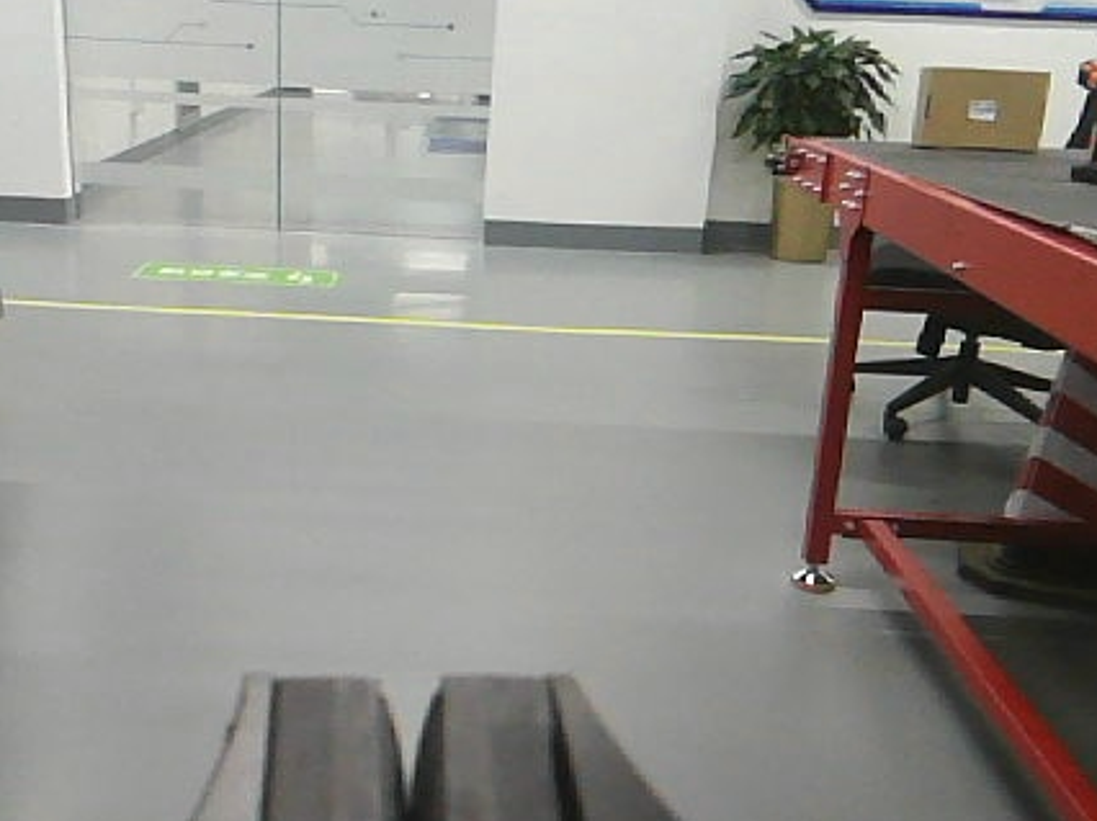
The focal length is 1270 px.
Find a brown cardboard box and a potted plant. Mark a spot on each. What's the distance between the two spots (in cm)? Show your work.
Brown cardboard box: pixel (972, 106), depth: about 243.3 cm
Potted plant: pixel (812, 81), depth: about 504.6 cm
Gap in the image plane: about 93.0 cm
Depth gap = 504.6 - 243.3 = 261.3 cm
Distance = sqrt(gap in the image plane^2 + depth gap^2) = sqrt(93.0^2 + 261.3^2) = 277.4 cm
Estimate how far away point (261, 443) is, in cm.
298.6
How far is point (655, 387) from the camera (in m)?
3.523
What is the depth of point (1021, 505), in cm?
239.5
